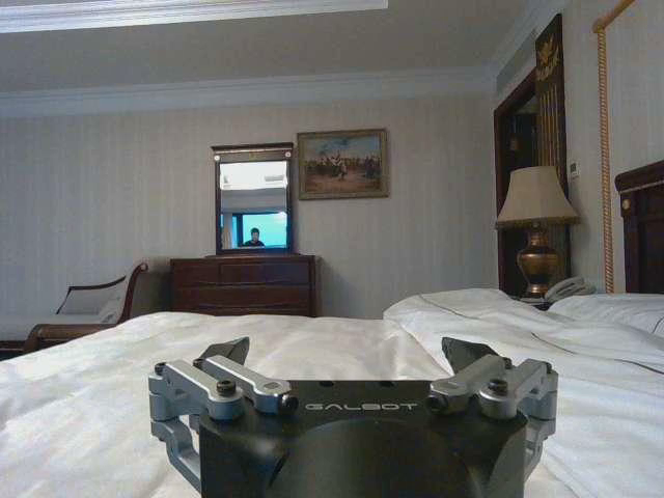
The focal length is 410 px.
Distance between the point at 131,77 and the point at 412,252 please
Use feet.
~9.2 ft
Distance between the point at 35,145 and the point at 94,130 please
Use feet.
~1.9 ft
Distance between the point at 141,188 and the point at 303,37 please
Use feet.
~6.3 ft
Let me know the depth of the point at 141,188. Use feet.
~11.9 ft
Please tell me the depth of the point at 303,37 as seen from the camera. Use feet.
~9.6 ft
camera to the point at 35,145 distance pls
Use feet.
~12.1 ft
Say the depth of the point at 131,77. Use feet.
~11.2 ft
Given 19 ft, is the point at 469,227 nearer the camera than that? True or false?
true
